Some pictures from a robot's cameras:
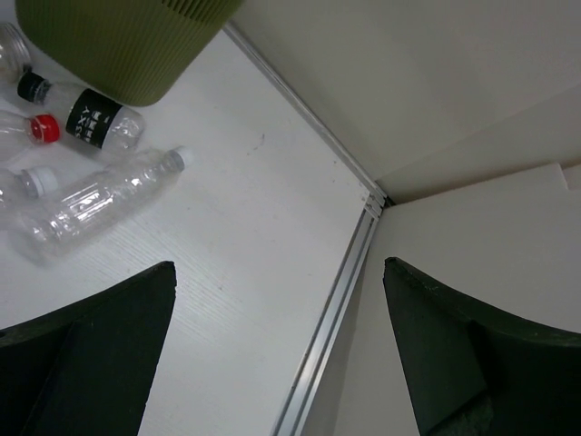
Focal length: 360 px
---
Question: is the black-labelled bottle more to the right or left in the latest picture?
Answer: left

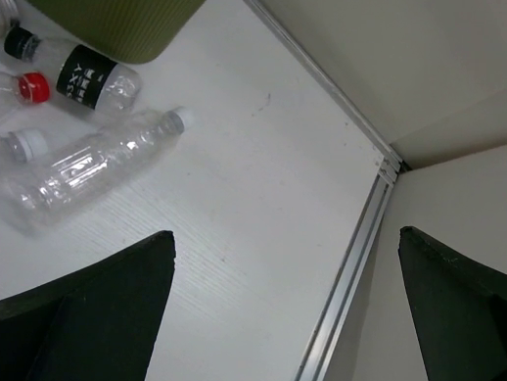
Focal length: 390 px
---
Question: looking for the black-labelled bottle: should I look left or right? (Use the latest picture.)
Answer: left

